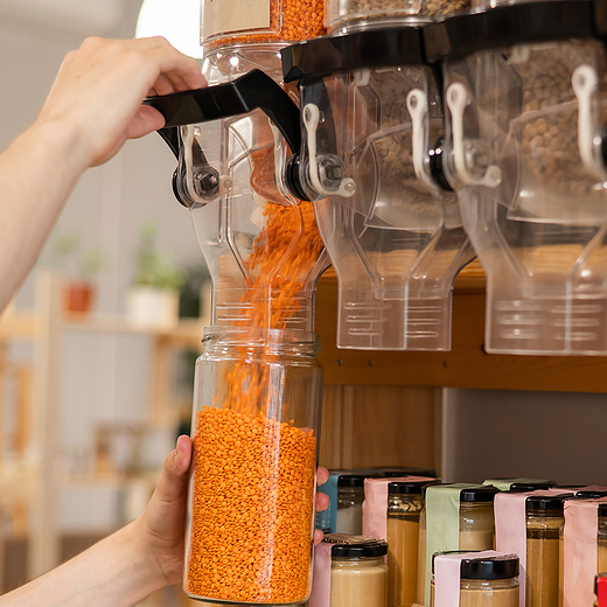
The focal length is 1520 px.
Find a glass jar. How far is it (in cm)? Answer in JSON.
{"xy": [253, 467], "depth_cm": 116.9}
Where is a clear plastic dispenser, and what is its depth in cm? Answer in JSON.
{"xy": [381, 186], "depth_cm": 111.3}
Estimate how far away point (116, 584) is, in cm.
132.2
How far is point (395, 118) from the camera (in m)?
1.098
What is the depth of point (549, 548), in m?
1.205
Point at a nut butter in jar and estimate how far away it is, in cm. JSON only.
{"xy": [542, 569], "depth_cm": 120.4}
